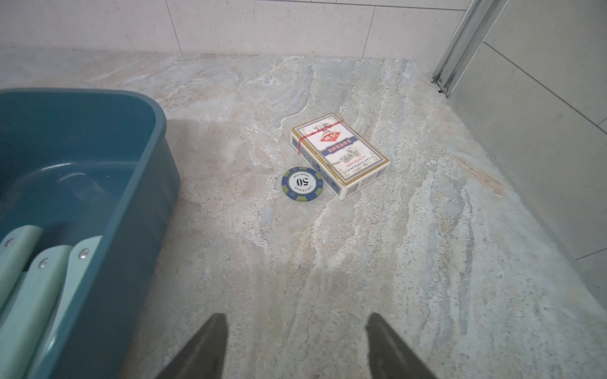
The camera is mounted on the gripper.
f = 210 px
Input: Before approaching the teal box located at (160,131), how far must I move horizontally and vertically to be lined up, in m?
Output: 0.095m left, then 0.061m up
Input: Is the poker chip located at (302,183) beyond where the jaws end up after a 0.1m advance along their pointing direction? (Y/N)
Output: Y
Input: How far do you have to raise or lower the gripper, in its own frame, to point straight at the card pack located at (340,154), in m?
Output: 0.030m up
